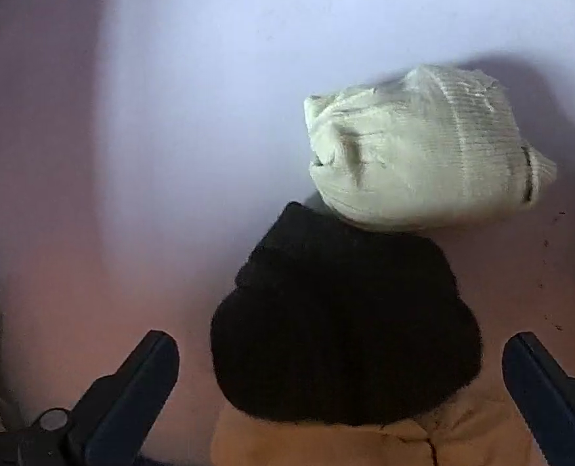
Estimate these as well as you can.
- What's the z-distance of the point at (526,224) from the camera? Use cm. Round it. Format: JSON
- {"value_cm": 18}
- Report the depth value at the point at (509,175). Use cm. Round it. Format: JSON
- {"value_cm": 14}
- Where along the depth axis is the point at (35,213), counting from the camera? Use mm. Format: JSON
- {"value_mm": 156}
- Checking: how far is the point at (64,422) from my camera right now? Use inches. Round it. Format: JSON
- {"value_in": 3}
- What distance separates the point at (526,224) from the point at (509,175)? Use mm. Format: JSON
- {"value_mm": 56}
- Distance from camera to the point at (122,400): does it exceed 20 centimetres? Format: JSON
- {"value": false}
